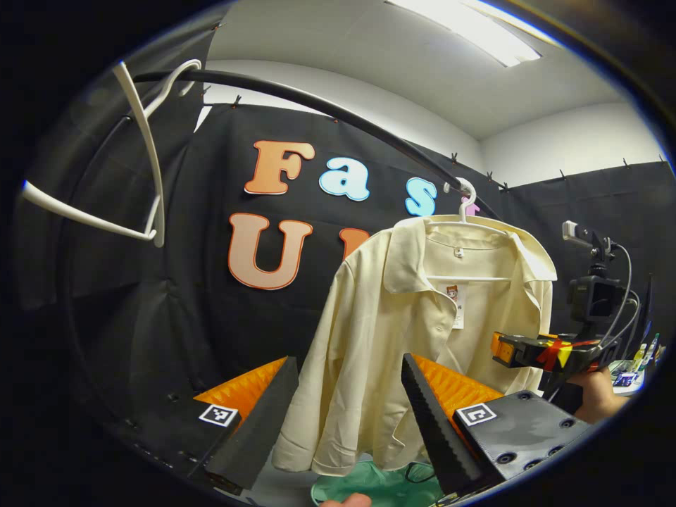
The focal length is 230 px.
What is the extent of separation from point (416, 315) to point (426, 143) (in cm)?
171.9

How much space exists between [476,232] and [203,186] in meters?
0.988

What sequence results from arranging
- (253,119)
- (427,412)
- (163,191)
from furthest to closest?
(253,119) → (163,191) → (427,412)

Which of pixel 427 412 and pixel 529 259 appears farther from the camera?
pixel 529 259

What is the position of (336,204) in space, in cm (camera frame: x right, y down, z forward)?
(-0.9, -23.4, 92.8)

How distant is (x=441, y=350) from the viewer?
10.11 inches

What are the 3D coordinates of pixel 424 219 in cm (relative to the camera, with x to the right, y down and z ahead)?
(13.6, -6.1, 33.1)

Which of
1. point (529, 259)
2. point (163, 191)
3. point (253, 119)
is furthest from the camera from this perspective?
point (253, 119)

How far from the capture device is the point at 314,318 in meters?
0.833

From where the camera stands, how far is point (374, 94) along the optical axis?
1356mm

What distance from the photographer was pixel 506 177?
1536 millimetres

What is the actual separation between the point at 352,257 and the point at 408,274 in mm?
91

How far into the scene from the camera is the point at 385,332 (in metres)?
0.306

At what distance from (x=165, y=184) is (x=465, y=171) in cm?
147.7

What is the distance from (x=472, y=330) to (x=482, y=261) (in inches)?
4.93

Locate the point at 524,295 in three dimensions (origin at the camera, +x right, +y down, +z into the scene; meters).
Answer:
(0.273, 0.070, 0.243)

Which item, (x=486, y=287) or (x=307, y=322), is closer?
(x=486, y=287)

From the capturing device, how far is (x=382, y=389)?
0.945ft

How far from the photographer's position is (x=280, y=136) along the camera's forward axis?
3.044 feet

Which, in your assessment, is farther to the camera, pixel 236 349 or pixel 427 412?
pixel 236 349

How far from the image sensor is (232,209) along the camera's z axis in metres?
0.837

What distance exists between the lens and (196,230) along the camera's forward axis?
0.786 m

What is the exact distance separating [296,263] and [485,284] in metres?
0.688
